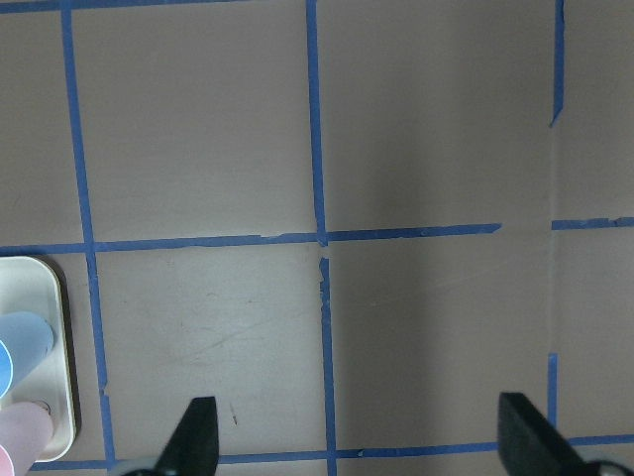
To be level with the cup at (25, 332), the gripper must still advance 267 mm.
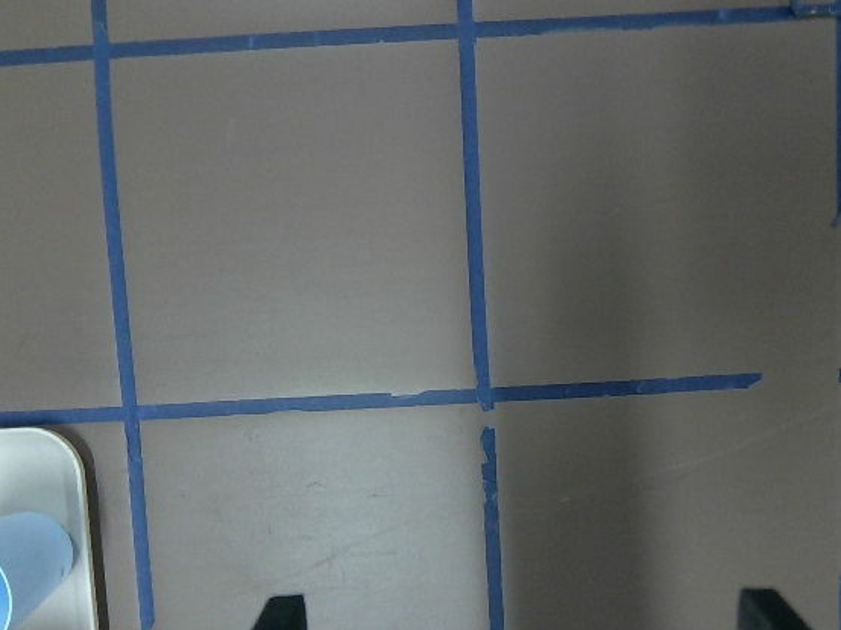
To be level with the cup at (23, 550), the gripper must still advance 255 mm.
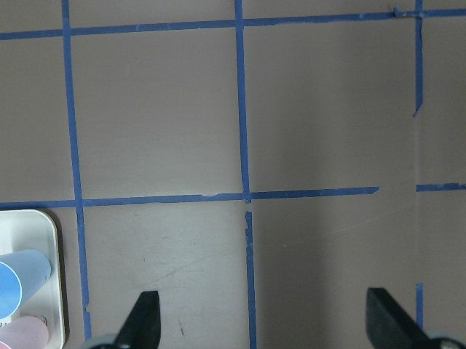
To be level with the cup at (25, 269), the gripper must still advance 254 mm.
